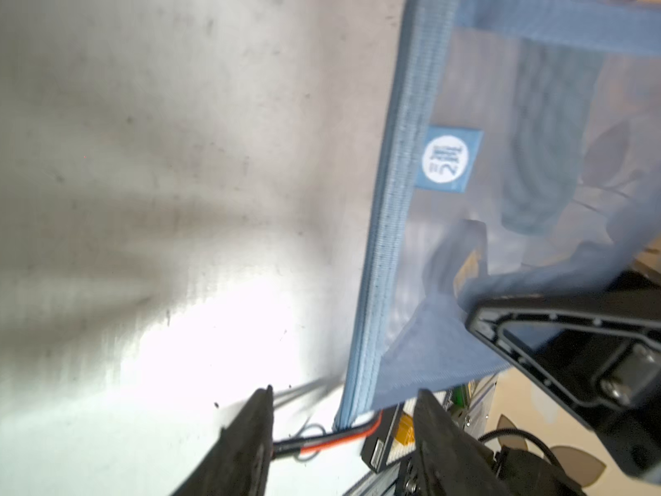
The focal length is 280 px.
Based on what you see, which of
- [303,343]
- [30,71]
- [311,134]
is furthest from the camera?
[303,343]

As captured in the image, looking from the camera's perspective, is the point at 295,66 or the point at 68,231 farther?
the point at 295,66

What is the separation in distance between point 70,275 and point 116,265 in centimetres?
1.2

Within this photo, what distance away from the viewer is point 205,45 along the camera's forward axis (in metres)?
0.101

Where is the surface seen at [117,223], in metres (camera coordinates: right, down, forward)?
(-0.072, -0.008, 0.098)

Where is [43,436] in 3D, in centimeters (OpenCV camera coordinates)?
(-9.7, 6.0, 10.0)

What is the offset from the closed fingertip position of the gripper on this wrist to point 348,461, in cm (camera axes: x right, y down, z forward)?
(1.1, 12.2, 14.5)

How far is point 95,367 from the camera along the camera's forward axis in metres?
0.105

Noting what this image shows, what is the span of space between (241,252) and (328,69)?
0.093 metres

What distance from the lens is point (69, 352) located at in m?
0.099

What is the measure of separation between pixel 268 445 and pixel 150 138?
0.104 m

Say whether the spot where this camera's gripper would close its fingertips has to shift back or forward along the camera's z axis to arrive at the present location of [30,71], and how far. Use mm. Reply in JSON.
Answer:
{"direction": "back", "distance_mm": 18}

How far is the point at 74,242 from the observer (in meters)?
0.093

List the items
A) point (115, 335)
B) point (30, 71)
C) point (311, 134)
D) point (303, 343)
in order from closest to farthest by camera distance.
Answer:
point (30, 71) → point (115, 335) → point (311, 134) → point (303, 343)

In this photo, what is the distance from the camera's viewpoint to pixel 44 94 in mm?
80

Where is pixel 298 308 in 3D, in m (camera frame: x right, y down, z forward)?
(-0.018, 0.032, 0.161)

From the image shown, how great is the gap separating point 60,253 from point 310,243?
9.7 cm

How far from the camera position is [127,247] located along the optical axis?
102 mm

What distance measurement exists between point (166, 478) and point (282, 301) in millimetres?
90

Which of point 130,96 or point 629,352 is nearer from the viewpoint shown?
point 130,96

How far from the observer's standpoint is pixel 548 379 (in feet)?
0.455

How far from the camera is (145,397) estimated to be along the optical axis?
0.118 metres

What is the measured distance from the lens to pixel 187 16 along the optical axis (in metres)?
0.096

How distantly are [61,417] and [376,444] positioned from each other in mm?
222

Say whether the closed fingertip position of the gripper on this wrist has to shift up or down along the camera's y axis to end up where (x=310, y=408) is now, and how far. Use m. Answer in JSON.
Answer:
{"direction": "down", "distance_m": 0.052}

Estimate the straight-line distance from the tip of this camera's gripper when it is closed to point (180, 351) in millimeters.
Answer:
75

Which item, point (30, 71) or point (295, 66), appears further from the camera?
point (295, 66)
